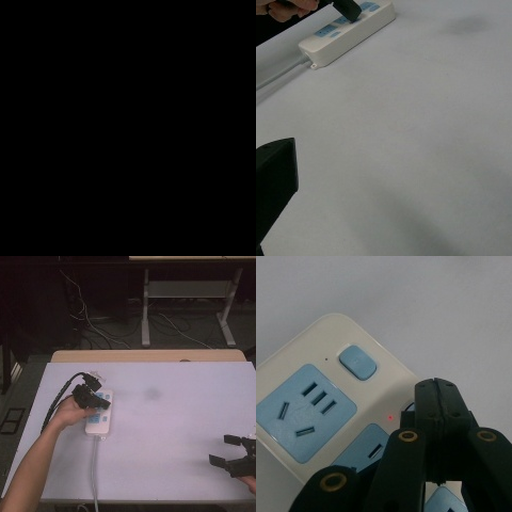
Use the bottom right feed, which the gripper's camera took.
**Tell me how far into the scene the small red light near column 391, row 416 sits, measured from the camera.
(a) 4.3 inches
(b) 6.4 inches
(c) 9.5 inches
(d) 14.1 inches**
(a) 4.3 inches

**Is the strip near column 291, row 411 more distant from the camera than 6 inches?
(a) No
(b) Yes**
(a) No

**what's the real distance the small red light near column 391, row 416 to the strip near column 291, row 411
(a) 1.7 inches
(b) 1.2 inches**
(a) 1.7 inches

**What's the distance to the spot at column 385, row 454 from the camera position?
(a) 1.3 inches
(b) 2.5 inches**
(b) 2.5 inches

**From where this photo was taken, how far away is the spot at column 461, row 312?
(a) 13.9 inches
(b) 9.4 inches
(c) 6.4 inches
(d) 4.3 inches**
(c) 6.4 inches

**How far away from the viewer does the spot at column 338, row 340 sit?
(a) 4.7 inches
(b) 6.8 inches
(c) 3.3 inches
(d) 2.3 inches**
(a) 4.7 inches

**Please estimate how far the spot at column 334, row 335 lies from the spot at column 419, row 417.
(a) 1.3 inches
(b) 2.6 inches**
(b) 2.6 inches

**Is it the case that the spot at column 334, row 335 is closer to the camera than the spot at column 419, row 417?
(a) No
(b) Yes**
(a) No

